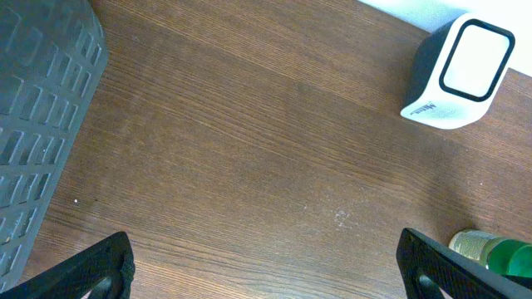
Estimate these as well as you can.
**Estimate the distance between the fingertips and the basket seen at <37, 124>. (in millimetres)**
around 238 mm

